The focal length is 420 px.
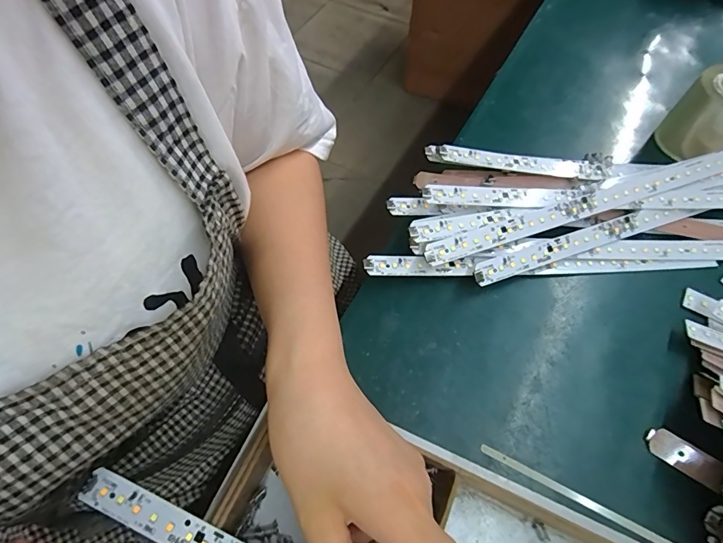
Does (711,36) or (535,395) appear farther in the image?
(711,36)

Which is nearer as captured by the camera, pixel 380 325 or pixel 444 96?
pixel 380 325

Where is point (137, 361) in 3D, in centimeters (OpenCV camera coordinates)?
(-10.3, 4.1, 19.0)

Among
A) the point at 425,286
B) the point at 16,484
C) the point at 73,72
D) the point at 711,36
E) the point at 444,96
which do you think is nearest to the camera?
the point at 73,72

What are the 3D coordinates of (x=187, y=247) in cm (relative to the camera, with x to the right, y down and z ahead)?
(-8.6, -1.2, 20.6)

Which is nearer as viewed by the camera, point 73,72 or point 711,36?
point 73,72

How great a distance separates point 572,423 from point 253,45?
0.992 feet

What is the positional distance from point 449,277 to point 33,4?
0.276 metres

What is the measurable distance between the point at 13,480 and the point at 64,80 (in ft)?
0.537

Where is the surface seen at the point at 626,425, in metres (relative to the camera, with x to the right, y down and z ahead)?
(0.178, 0.103, 0.286)

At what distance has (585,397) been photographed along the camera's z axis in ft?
0.958

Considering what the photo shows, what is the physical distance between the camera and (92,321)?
17.6 centimetres

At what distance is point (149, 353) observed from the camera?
192 millimetres

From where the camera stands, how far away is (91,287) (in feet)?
0.559

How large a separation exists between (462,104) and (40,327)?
1.297m

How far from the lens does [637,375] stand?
30.3 cm

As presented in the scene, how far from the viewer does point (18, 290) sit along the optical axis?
6.40 inches

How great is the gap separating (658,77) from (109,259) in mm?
549

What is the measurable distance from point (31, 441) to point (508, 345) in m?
0.284

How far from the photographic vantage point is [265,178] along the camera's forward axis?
0.923ft

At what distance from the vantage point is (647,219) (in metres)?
0.355

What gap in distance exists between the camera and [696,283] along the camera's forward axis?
345 mm

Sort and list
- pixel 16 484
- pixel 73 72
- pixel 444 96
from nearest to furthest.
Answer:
pixel 73 72 < pixel 16 484 < pixel 444 96
